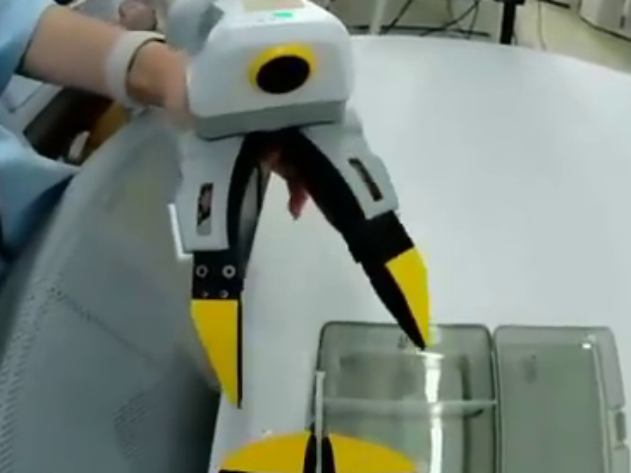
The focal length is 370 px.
Q1. Is the gap between the camera and pixel column 74, row 291 smaller than 0.09m?
a: Yes
b: No
A1. b

Q2. Pixel column 133, row 64 and pixel column 442, row 310: which is further from the camera?
a: pixel column 442, row 310
b: pixel column 133, row 64
A2. a

Q3. Pixel column 398, row 119 closer than 0.2m to the lens?
a: No
b: Yes
A3. a

Q4. Work out how far pixel column 119, row 386 is from the camera's viewpoint.
a: 0.058m
b: 0.116m
c: 0.232m
d: 0.029m
A4. c

Q5. Which object has the greater depth, pixel column 465, row 42 or pixel column 73, row 227?
a: pixel column 73, row 227
b: pixel column 465, row 42
A5. b

